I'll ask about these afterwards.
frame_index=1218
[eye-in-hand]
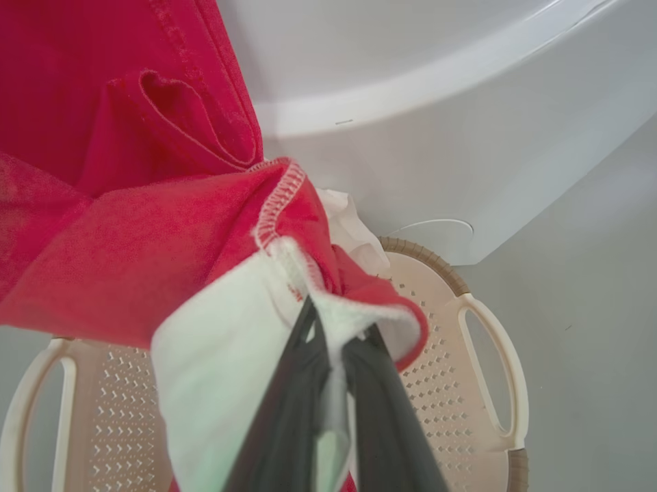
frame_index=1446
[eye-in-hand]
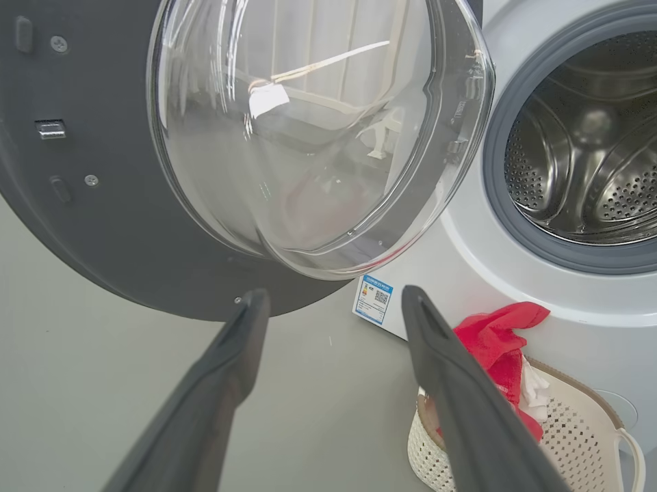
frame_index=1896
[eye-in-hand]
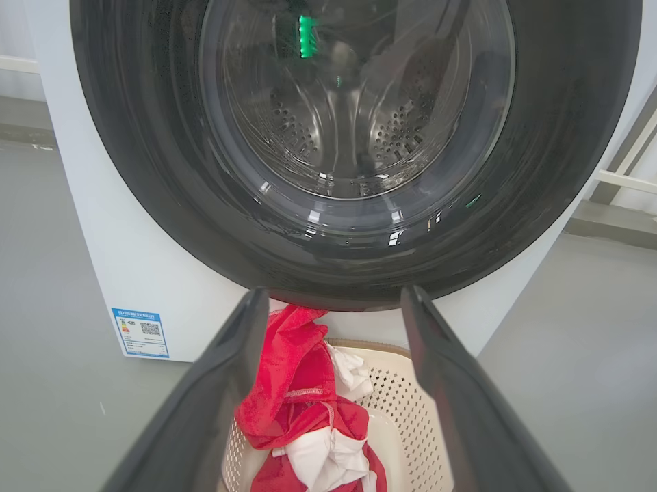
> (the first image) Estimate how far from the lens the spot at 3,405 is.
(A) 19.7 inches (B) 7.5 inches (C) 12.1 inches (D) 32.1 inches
(C)
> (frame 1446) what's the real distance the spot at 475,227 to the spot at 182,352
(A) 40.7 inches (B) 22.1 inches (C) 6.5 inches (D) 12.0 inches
(B)
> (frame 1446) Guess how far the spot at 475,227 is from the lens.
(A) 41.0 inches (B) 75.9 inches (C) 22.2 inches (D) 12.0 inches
(C)
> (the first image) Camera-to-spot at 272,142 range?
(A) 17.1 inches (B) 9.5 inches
(B)
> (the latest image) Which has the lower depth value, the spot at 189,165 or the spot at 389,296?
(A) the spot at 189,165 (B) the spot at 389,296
(A)
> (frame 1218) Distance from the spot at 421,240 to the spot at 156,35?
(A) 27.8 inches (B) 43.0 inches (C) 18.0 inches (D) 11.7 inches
(D)
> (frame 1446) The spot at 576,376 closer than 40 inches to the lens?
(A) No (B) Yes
(B)
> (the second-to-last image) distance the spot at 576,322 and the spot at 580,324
0.3 inches
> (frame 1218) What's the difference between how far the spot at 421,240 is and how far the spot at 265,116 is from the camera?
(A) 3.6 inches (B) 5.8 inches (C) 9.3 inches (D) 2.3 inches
(B)
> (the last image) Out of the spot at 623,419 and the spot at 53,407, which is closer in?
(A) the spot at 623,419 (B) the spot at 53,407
(B)
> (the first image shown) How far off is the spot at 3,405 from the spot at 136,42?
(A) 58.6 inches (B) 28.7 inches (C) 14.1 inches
(C)
